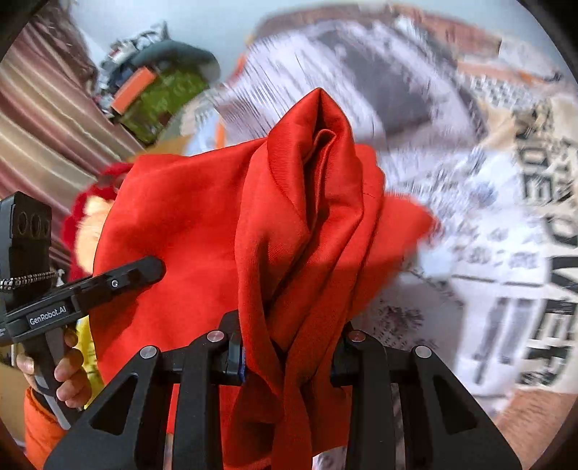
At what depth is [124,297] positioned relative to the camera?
0.122 metres

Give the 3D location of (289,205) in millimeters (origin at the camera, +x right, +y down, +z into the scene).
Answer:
(3, -12, 80)

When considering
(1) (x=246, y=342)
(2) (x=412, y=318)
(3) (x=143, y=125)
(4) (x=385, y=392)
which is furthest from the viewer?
(3) (x=143, y=125)

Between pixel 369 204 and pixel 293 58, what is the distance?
0.165m

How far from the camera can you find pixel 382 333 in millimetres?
106

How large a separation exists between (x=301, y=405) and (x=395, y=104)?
0.204 metres

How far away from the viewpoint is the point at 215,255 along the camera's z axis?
0.143 m

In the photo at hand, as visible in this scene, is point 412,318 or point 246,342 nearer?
point 246,342

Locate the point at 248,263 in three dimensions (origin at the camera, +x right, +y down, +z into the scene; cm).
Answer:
(-1.2, 0.8, 7.5)

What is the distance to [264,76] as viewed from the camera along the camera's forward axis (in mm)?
159

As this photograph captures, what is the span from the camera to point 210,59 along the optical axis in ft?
3.039

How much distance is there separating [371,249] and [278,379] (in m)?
0.067

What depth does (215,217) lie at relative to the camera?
14.2 cm

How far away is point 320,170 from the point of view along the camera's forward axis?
89mm

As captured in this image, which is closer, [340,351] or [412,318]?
[340,351]

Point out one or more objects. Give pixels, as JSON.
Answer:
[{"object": "striped curtain", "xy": [43, 127]}]

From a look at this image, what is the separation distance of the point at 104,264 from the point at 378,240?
178 millimetres

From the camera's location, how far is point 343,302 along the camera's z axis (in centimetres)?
8.3
